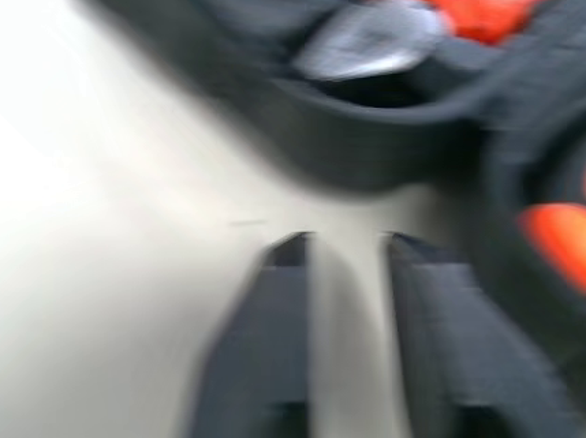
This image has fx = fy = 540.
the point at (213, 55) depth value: 13.0 cm
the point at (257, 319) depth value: 7.0 cm
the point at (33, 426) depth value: 8.6 cm
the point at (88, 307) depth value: 10.0 cm
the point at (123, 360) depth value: 9.4 cm
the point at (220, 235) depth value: 11.6 cm
